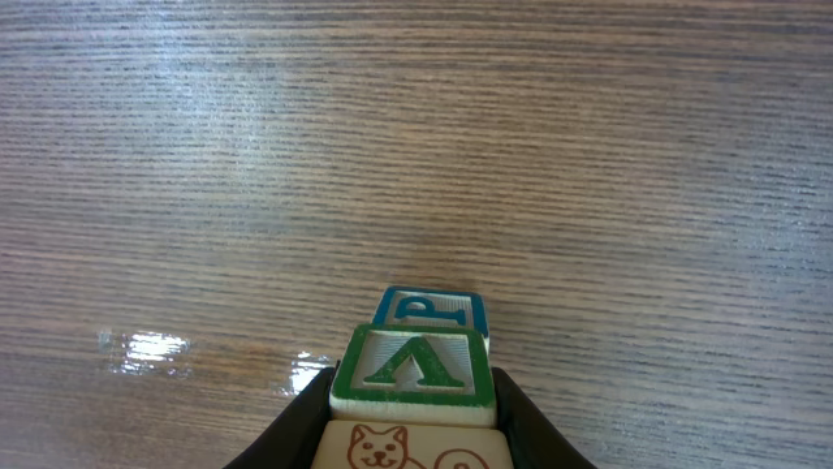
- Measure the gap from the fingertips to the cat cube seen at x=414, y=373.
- 0.5 in
